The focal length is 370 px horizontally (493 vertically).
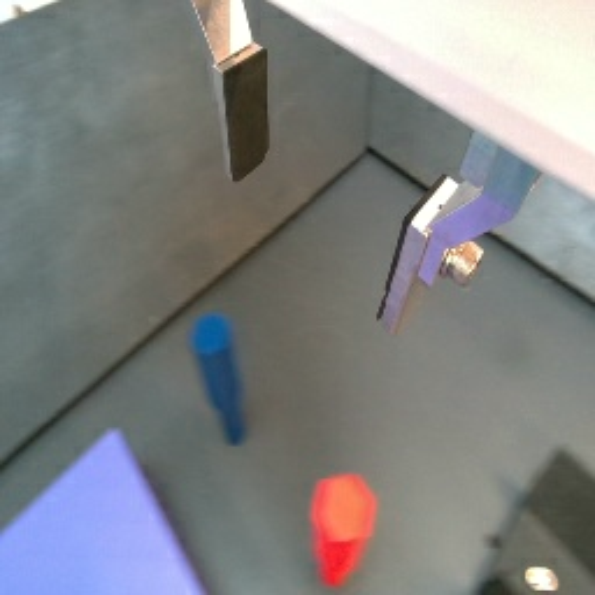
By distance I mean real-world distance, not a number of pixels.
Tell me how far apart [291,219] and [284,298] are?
0.085 metres

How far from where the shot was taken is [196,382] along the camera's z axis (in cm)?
30.4

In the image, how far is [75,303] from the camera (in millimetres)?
289

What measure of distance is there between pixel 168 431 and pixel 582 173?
0.922ft

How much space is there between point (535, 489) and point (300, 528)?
0.157m

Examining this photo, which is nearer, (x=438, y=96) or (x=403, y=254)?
(x=438, y=96)

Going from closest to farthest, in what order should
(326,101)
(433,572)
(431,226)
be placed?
(431,226)
(433,572)
(326,101)

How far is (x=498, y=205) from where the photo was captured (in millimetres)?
90

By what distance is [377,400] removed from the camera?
29.1 cm

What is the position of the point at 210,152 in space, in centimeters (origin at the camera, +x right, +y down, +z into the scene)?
(-7.6, -10.5, 34.5)

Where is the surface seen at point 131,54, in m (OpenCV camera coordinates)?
(-0.137, -0.158, 0.310)

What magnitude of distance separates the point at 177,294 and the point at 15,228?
0.412ft

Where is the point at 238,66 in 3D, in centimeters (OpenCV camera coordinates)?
(-1.7, -5.6, 11.5)

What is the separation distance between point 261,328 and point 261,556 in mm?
140

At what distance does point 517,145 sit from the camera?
6.5cm

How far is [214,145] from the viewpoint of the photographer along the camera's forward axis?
13.65 inches

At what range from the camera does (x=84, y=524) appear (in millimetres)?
200

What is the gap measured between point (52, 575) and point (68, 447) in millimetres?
104

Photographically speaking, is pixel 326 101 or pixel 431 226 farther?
pixel 326 101

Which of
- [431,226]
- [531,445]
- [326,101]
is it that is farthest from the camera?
[326,101]

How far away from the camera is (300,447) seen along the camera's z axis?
27.4cm

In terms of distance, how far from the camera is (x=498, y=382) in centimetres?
29.6
